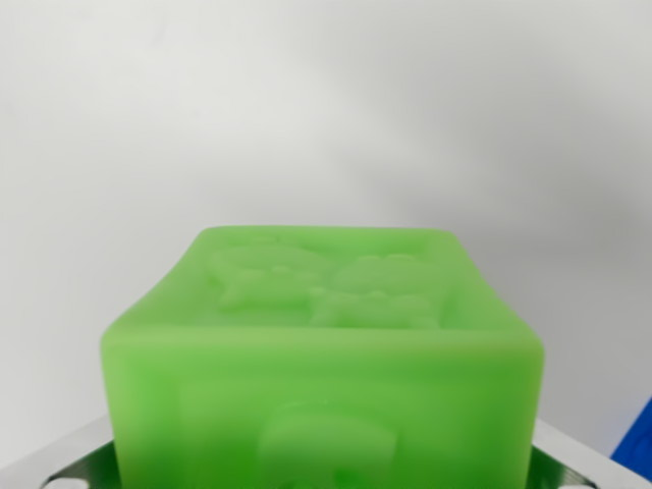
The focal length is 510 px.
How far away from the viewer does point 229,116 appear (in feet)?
0.769

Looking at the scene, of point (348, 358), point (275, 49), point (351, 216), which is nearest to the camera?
point (348, 358)

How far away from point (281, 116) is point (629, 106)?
6.18 inches

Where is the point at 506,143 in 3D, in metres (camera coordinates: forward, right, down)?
(0.239, 0.080, -0.047)

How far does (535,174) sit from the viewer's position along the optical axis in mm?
243

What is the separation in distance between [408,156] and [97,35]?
0.146 m

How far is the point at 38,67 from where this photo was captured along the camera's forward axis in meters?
0.228

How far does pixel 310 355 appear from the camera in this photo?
0.236ft

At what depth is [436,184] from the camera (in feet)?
0.799

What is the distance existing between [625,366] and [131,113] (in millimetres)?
273

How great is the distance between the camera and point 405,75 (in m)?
0.230

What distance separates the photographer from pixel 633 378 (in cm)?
27.2

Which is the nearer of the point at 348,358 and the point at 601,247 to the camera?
the point at 348,358

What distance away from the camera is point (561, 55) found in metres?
0.228

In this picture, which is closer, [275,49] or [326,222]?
[275,49]

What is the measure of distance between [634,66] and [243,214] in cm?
18.8

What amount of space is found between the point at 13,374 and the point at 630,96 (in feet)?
1.081

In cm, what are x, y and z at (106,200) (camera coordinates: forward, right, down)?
(24.4, -10.7, -2.2)

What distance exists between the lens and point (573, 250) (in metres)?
0.253

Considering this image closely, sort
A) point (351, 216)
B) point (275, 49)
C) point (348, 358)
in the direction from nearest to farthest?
point (348, 358) → point (275, 49) → point (351, 216)

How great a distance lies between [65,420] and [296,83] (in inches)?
8.39

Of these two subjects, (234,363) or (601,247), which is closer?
(234,363)

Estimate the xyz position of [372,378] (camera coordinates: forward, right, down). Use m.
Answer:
(0.073, 0.005, 0.019)
